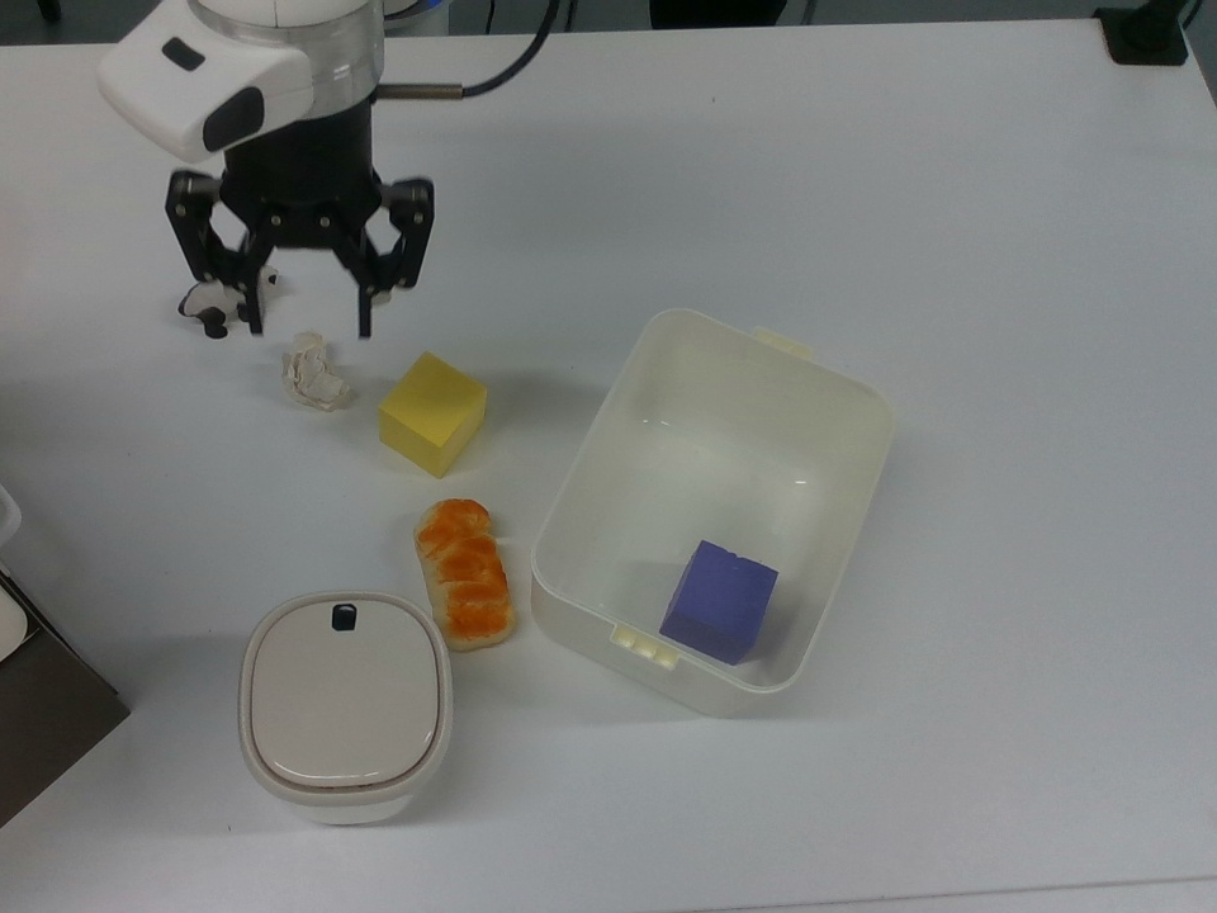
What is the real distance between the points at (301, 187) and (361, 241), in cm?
7.9
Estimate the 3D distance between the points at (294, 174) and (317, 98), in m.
0.049
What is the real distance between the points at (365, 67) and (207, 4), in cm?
7.4
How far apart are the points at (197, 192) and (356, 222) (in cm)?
8.5
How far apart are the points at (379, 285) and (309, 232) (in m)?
0.053
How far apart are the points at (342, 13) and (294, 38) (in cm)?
2.4
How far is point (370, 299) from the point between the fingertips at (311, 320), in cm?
4.6
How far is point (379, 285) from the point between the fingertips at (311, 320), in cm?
6.1
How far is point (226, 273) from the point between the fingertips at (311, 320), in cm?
6.3
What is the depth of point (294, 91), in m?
0.493
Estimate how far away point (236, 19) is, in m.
0.474
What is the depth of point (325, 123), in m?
0.529
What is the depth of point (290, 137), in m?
0.526
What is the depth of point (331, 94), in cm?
50.6
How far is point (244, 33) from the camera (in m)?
0.476
